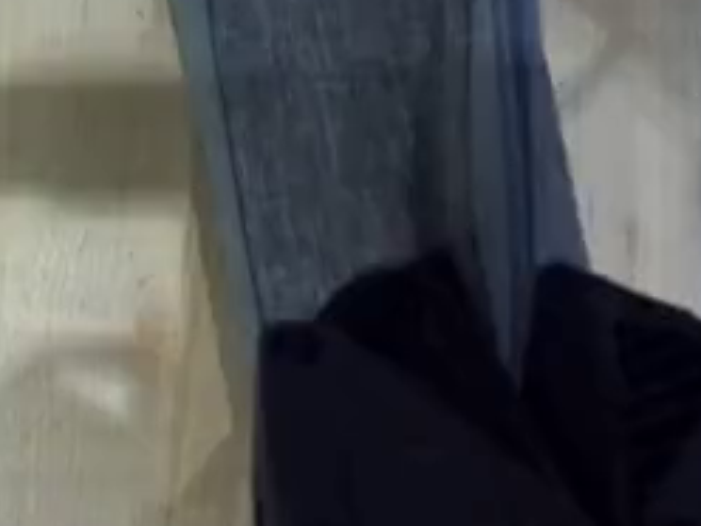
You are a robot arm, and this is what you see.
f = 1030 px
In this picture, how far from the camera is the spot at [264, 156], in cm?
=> Approximately 22.8 centimeters
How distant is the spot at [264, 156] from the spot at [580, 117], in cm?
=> Approximately 10.0 centimeters
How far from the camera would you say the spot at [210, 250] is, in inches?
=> Approximately 10.4 inches
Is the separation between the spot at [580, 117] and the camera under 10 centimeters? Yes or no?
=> No
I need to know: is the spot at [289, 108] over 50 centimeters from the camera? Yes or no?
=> No
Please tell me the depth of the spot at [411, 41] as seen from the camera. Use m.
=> Approximately 0.213 meters
